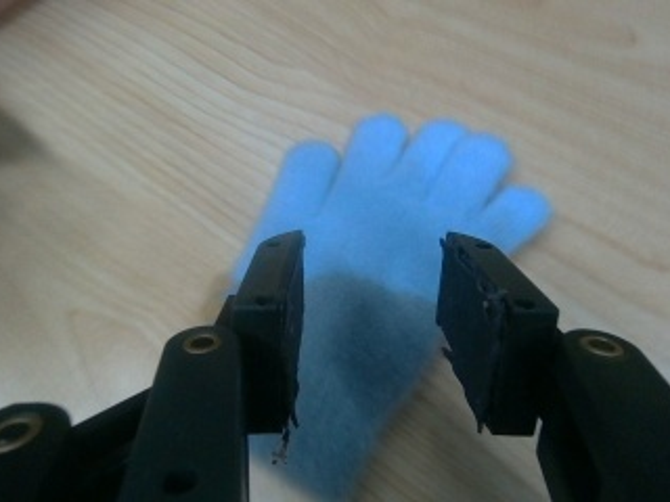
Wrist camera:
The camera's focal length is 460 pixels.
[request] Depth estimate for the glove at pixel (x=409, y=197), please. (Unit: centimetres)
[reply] 15.2 cm
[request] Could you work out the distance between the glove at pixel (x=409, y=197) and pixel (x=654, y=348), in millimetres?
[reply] 86 mm
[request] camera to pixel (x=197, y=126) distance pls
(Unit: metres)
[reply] 0.183 m
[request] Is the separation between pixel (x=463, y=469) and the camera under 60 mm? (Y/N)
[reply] N
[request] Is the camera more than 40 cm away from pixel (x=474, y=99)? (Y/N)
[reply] N
